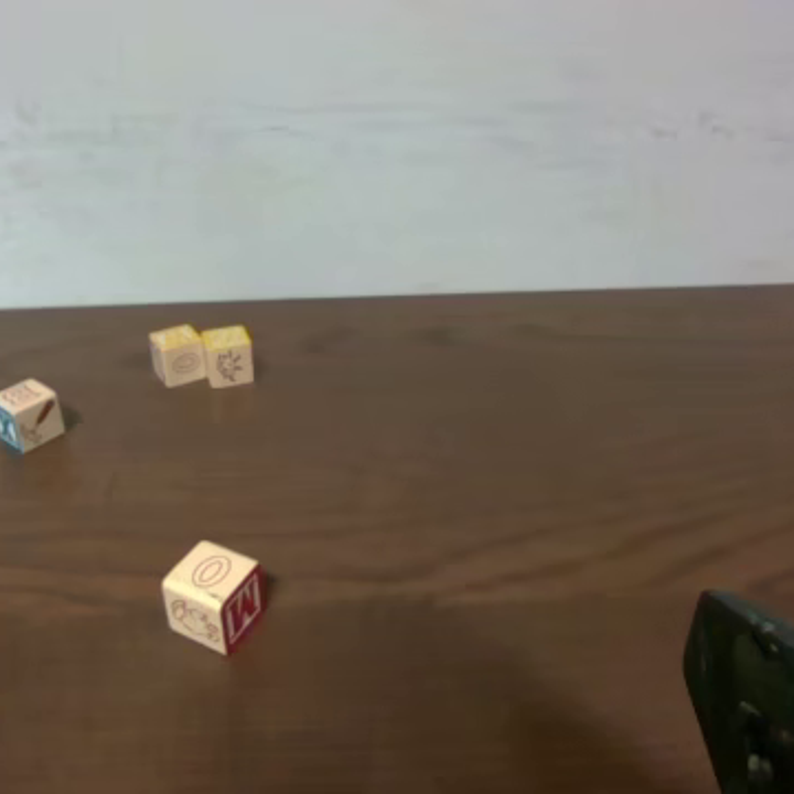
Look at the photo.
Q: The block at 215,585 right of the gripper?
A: no
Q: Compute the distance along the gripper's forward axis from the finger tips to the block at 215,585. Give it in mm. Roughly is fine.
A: 160
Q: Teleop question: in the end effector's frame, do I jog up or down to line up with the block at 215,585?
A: down
